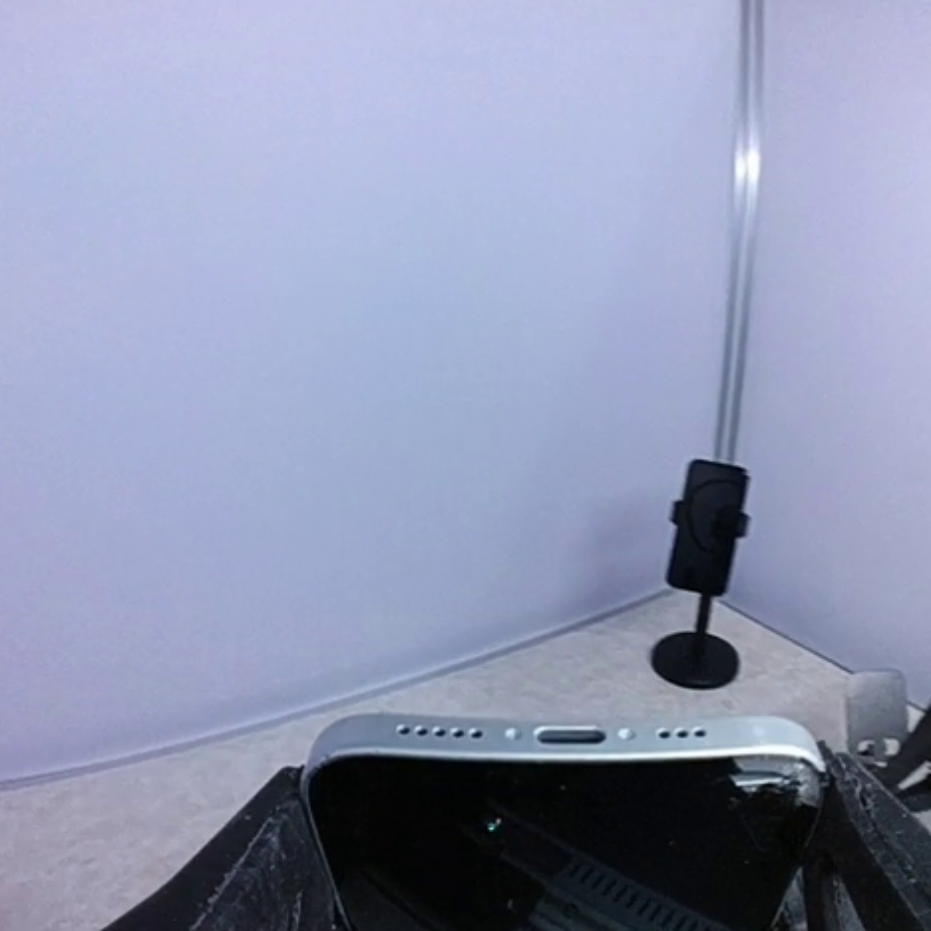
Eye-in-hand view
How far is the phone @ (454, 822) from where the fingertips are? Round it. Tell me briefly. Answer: Distance from the fingertips to the phone @ (454, 822): 1 inch.
